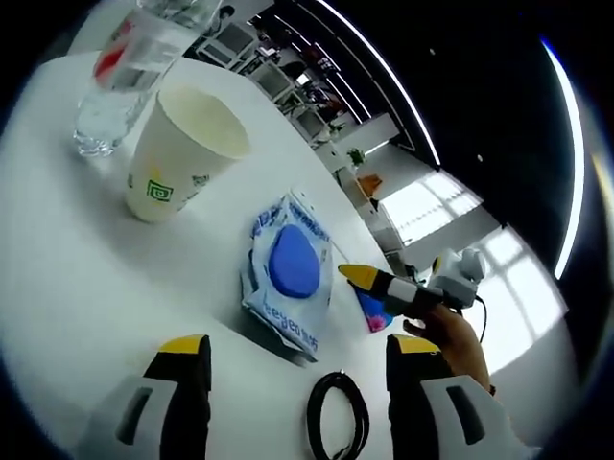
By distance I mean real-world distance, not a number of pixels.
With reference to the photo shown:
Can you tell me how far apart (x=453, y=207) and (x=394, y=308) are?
12.708 feet

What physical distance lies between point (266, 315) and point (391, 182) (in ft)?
16.813

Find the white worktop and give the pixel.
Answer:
[77, 287]

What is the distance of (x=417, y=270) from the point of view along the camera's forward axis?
104.09 inches

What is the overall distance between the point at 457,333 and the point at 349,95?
6285 millimetres

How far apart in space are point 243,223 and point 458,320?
29.4 cm

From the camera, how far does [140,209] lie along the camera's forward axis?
0.109 meters

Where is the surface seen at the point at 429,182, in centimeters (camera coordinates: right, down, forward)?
(277.2, -134.3, 382.4)

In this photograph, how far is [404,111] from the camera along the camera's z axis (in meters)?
3.771

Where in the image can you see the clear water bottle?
(125, 77)

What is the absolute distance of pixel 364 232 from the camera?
0.938 meters

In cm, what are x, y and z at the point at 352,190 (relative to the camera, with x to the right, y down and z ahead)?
(82.6, -92.0, 345.4)

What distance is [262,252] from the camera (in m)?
0.209

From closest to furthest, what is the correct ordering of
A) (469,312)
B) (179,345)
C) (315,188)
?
(179,345), (315,188), (469,312)

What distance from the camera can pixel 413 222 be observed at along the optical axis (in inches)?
135.29

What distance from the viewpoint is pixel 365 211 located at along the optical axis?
3.411 metres

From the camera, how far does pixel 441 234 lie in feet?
9.126

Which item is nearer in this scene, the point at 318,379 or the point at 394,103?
the point at 318,379
